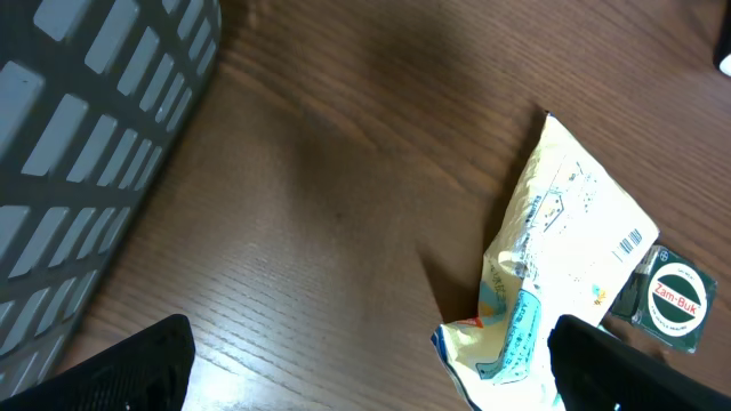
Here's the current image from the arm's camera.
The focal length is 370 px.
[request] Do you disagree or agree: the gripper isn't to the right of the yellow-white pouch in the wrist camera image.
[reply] Agree.
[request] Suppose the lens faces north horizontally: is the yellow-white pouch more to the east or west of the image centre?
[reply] East.
